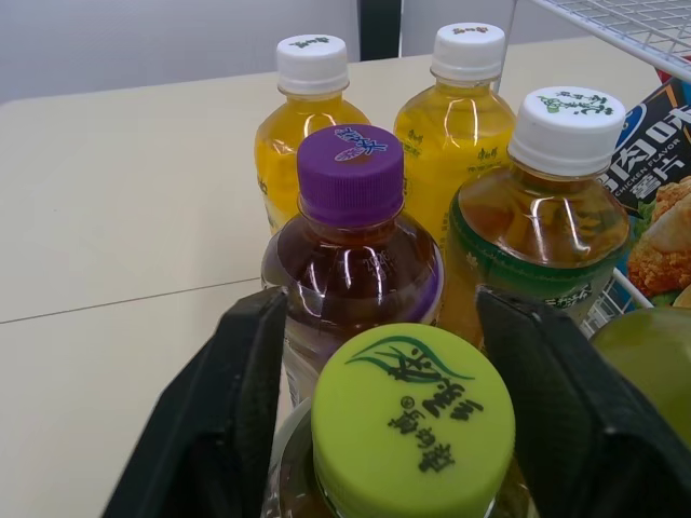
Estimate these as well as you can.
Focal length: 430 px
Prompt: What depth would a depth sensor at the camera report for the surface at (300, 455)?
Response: 84 mm

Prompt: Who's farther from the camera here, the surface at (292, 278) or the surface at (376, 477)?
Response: the surface at (292, 278)

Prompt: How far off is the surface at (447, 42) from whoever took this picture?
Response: 177 mm

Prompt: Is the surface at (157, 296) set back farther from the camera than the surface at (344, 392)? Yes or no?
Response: yes

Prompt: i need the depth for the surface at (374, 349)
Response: 81 mm

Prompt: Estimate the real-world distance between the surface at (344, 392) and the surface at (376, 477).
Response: 15 mm

